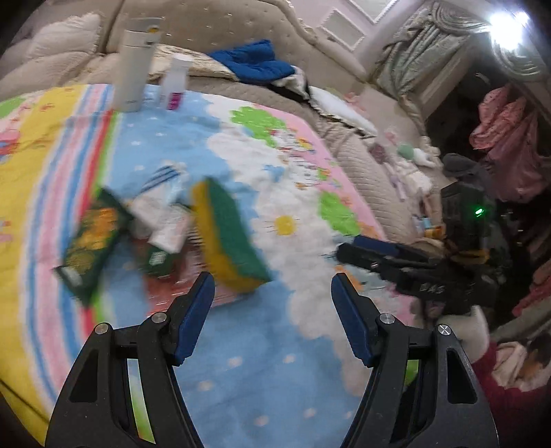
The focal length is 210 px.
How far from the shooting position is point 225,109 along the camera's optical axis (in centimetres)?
39.9

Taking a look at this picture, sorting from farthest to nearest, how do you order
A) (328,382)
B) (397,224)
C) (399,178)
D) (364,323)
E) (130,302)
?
(399,178) → (397,224) → (328,382) → (130,302) → (364,323)

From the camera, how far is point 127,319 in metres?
0.127

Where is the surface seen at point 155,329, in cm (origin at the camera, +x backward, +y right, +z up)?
(-6.5, -4.5, -4.0)

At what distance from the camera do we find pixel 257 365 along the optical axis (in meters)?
0.154

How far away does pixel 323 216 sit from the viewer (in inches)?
13.02

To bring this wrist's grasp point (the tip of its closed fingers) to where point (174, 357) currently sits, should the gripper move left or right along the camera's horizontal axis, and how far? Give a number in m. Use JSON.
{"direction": "left", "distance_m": 0.034}

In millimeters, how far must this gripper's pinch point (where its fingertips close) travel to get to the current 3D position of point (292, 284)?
104

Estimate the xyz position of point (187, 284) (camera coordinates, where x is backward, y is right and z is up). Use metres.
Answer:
(-0.160, -0.070, -0.049)

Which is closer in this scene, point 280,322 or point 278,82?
point 280,322

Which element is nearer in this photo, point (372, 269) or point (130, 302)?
point (130, 302)

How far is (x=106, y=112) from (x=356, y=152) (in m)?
1.215

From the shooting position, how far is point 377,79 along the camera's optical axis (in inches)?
63.32

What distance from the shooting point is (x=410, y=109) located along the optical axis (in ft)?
4.404

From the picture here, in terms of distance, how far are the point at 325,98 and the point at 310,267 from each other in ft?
4.996

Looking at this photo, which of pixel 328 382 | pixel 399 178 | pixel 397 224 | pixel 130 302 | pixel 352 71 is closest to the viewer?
pixel 130 302

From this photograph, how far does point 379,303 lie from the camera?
27.2 cm

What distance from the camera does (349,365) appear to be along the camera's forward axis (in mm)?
188

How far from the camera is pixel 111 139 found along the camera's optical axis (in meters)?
0.208

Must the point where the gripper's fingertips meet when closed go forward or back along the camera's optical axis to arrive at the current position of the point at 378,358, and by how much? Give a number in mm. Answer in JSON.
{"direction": "back", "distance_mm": 72}

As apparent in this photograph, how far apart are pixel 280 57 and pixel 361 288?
1588 mm

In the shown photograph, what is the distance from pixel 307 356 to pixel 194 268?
5.35 inches

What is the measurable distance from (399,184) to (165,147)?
1174 millimetres

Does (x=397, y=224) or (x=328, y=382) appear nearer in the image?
(x=328, y=382)

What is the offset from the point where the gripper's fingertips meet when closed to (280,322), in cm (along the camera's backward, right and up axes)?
(-6.1, 0.8, -5.9)

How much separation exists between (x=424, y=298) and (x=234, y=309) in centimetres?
16.8

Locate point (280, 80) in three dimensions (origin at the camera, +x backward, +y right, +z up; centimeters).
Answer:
(-105.8, 4.8, 86.4)
